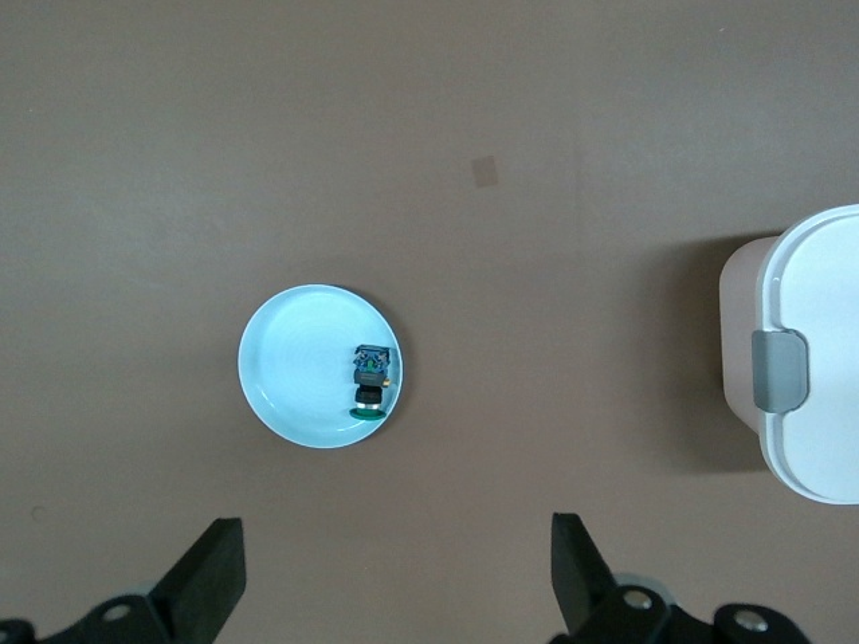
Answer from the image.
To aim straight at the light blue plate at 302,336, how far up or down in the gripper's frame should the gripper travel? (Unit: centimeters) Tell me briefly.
About 1.6cm up.
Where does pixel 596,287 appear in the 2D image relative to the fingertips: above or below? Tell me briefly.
In the 2D image, pixel 596,287 is above the fingertips.
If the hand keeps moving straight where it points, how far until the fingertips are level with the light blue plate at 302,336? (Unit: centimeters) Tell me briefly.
Looks like 42.3cm.
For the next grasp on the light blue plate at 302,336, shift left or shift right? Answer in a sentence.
That's left.
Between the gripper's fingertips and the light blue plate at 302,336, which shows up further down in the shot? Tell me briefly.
The gripper's fingertips are further down in the shot.
